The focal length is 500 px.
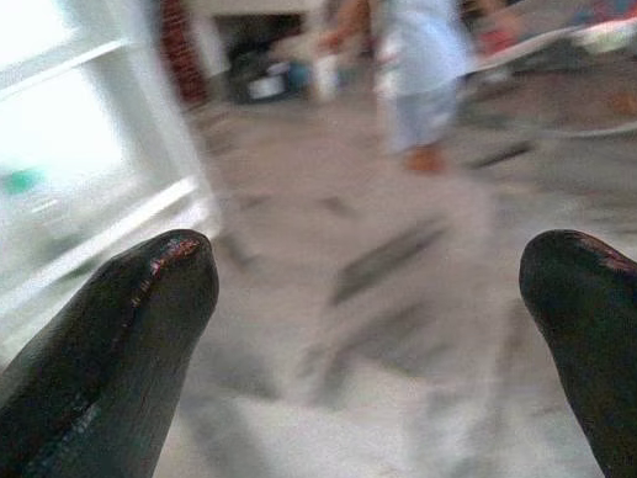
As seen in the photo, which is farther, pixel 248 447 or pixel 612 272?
pixel 248 447

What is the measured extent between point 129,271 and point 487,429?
2.815ft

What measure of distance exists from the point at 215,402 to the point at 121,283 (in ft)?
3.022

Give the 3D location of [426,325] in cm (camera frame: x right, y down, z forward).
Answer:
(21.0, 16.8, 96.8)

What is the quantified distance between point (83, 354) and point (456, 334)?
941 mm

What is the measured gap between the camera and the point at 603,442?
7.7cm

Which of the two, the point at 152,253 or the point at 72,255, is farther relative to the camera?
the point at 72,255

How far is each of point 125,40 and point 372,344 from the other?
657 mm

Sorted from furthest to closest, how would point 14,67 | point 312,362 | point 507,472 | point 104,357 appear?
point 312,362 > point 507,472 > point 14,67 > point 104,357

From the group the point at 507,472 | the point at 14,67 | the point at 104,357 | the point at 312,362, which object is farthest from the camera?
the point at 312,362

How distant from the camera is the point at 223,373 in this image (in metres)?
0.972

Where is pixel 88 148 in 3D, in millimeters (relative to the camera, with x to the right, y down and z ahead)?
(-342, -135, 757)

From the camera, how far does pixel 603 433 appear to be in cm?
7.7

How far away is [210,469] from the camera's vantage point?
0.849 m

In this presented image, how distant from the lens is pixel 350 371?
92.7cm

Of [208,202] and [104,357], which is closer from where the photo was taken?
[104,357]

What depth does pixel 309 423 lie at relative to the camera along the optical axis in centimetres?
87.3

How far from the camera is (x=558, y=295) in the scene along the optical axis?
8.9cm

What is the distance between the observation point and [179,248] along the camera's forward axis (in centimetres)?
8.7

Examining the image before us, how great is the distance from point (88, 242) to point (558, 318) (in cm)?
77.4

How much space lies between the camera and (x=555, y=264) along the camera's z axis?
0.090 meters

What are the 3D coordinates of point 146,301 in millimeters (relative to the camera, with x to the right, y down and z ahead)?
(-24, 9, 72)

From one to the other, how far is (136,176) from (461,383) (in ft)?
2.148
